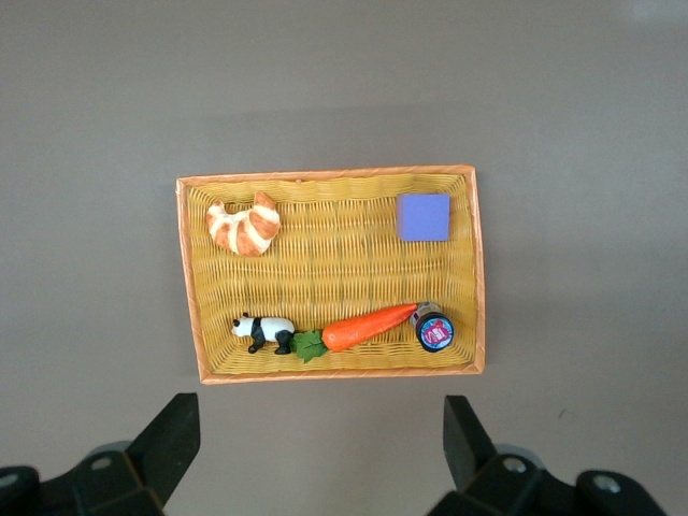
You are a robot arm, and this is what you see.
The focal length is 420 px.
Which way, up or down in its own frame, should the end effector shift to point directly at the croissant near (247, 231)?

up

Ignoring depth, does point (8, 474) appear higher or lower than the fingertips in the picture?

lower

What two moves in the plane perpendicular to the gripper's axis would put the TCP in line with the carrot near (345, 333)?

right: 0.7 centimeters, down: 7.5 centimeters

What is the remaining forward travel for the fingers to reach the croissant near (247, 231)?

40.4 centimeters

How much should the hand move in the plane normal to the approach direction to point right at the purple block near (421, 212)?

right: 10.6 centimeters, up: 9.4 centimeters

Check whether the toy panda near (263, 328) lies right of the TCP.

no

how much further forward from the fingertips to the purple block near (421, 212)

38.6 centimeters

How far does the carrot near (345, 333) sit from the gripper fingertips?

42.7 centimeters

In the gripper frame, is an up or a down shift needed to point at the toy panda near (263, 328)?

down

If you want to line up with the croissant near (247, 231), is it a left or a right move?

left

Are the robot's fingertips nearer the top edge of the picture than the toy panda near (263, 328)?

no

